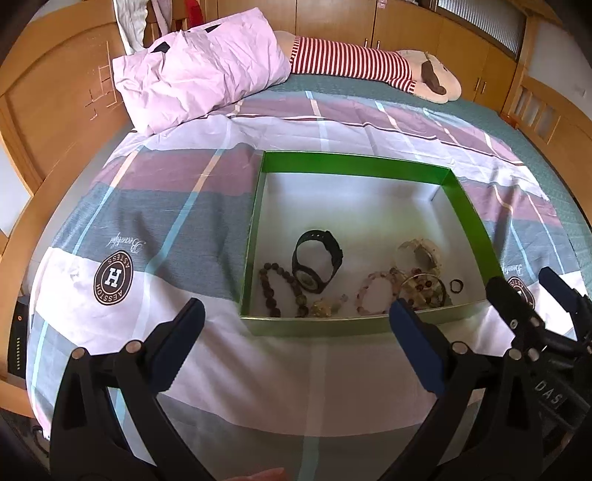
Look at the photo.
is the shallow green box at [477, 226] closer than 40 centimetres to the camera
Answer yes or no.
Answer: Yes.
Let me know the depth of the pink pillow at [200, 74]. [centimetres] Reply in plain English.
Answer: Along the camera's viewing axis, the pink pillow at [200, 74] is 43.0 centimetres out.
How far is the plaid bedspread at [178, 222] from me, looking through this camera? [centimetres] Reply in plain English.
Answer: From the viewpoint of this photo, the plaid bedspread at [178, 222] is 29.2 centimetres away.
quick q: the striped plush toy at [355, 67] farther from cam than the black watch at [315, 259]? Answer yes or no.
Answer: Yes.
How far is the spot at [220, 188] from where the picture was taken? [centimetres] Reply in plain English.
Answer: The spot at [220, 188] lies at roughly 33.1 centimetres from the camera.
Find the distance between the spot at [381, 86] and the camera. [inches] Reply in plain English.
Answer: The spot at [381, 86] is at a depth of 28.7 inches.
